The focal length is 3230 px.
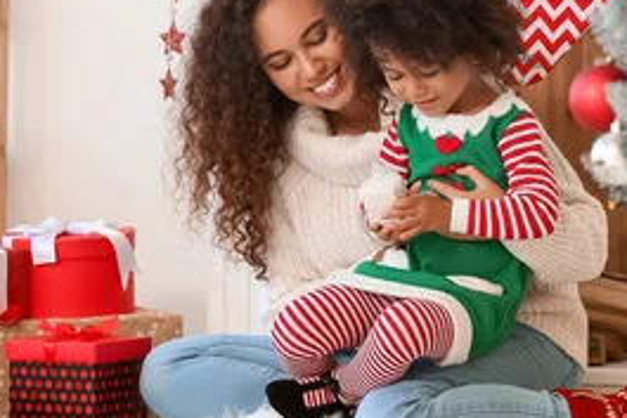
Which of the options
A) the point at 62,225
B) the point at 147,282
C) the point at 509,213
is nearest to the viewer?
the point at 509,213

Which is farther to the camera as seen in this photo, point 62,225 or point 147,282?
point 147,282

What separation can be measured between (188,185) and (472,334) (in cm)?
191

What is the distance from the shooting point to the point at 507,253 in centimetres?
448

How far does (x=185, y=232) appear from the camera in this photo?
255 inches

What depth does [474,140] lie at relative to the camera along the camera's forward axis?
4424 millimetres

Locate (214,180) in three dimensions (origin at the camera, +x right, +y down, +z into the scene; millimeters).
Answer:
(-158, -45, 5139)

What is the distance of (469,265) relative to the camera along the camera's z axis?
4.44 meters

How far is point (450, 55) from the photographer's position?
4.32 metres

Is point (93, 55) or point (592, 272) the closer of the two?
point (592, 272)

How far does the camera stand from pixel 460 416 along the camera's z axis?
423 cm

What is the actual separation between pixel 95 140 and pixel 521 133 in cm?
236

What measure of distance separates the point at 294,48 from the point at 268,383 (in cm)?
51

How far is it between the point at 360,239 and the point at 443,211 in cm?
46

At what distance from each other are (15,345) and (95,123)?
6.23ft

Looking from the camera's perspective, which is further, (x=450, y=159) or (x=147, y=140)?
(x=147, y=140)

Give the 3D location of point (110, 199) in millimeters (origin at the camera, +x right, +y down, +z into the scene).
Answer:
(-416, -20, 6620)

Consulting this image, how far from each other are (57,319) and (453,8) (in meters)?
1.07

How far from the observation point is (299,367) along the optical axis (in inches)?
175

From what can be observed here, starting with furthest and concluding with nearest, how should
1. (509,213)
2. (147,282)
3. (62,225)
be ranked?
(147,282) → (62,225) → (509,213)

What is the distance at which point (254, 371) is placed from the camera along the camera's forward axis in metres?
4.68

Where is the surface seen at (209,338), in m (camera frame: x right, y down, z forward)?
(-0.15, 0.19, 4.77)

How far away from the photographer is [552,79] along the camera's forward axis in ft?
18.5
